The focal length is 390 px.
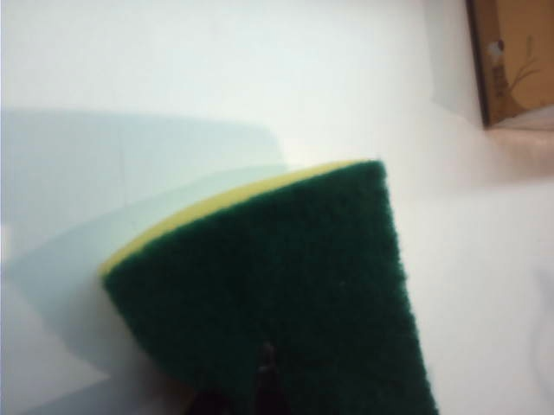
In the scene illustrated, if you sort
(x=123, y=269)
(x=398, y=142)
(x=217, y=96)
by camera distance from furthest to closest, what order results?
1. (x=398, y=142)
2. (x=217, y=96)
3. (x=123, y=269)

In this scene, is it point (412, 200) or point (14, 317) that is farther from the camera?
point (412, 200)

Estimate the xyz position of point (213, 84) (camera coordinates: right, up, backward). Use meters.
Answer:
(-0.020, 0.035, -0.111)

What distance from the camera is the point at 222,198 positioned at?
0.111 meters

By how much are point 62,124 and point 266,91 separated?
5.6cm

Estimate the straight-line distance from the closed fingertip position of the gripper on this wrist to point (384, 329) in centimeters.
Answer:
3.7

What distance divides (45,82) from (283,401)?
3.49 inches

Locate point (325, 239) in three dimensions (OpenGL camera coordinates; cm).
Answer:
(1.0, -0.7, -9.4)

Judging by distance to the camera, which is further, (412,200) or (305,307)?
(412,200)

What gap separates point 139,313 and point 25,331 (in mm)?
28

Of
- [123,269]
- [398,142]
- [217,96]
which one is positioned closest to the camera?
[123,269]

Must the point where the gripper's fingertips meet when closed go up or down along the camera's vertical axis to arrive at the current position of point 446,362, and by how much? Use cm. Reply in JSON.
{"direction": "down", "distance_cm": 2.1}

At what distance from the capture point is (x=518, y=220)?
17.9 cm

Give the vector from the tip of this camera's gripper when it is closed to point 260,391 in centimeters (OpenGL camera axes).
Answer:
(0.4, 0.0, 1.4)

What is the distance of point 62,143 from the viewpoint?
9.2cm

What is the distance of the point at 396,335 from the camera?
105 mm

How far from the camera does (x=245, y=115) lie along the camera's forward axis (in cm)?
11.6

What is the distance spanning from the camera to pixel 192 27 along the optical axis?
10.9 cm

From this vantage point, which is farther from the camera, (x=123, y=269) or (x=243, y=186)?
(x=243, y=186)

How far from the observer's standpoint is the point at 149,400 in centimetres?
9.8

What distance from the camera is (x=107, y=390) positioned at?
94 millimetres

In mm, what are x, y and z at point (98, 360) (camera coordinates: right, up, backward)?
(-44, -36, -93)

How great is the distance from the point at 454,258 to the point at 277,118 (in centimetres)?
9.2

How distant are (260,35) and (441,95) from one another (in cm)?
8.0

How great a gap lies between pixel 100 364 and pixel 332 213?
0.066 meters

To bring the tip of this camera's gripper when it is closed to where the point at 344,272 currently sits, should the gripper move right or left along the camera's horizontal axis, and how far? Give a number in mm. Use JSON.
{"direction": "right", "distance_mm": 24}

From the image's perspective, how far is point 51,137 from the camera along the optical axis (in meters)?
0.091
